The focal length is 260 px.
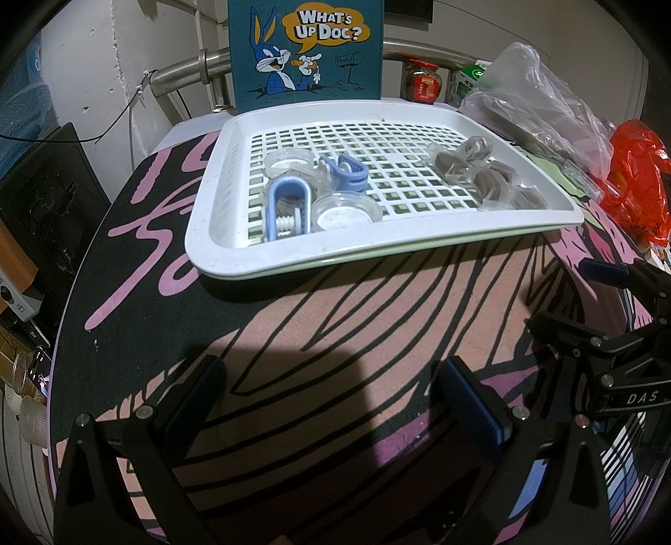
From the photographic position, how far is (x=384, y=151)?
224 millimetres

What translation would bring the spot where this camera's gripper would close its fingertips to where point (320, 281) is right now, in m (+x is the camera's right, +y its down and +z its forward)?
(-0.007, -0.036, 0.014)

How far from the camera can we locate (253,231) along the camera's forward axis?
6.05 inches

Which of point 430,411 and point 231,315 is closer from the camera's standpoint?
point 430,411

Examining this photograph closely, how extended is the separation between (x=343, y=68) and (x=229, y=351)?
46.2 cm

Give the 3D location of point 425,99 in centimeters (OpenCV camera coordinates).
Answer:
(20.2, -39.8, 42.6)

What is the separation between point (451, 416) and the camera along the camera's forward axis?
3.87 inches

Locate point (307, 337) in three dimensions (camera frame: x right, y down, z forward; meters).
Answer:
(-0.012, 0.027, 0.124)

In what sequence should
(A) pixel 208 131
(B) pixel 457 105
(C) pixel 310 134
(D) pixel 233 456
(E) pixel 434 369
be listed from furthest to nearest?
1. (B) pixel 457 105
2. (A) pixel 208 131
3. (C) pixel 310 134
4. (E) pixel 434 369
5. (D) pixel 233 456

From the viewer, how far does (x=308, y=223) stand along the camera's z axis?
0.416 ft

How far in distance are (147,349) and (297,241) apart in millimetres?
106

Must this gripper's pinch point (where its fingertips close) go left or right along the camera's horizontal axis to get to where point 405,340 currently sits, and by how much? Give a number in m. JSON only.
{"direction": "right", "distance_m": 0.037}

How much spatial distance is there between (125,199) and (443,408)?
1.122ft

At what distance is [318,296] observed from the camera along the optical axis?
13.9cm

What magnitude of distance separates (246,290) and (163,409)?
0.280 ft

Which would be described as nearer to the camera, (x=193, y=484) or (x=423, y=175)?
(x=193, y=484)

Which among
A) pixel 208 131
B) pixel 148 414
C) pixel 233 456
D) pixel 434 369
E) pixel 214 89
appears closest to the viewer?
pixel 148 414

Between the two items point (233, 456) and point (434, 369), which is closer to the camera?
point (233, 456)

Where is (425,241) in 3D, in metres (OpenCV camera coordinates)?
(0.044, -0.020, 0.115)

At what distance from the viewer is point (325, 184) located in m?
0.158

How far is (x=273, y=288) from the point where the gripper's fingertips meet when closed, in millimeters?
47

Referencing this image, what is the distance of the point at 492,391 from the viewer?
2.88 inches

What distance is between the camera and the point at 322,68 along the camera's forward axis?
0.326m

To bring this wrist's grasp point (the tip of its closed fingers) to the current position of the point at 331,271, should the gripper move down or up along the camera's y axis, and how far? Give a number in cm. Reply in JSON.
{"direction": "up", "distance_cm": 4.1}

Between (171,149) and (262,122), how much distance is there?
0.140m

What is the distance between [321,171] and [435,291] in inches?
4.21

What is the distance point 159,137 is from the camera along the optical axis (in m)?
0.365
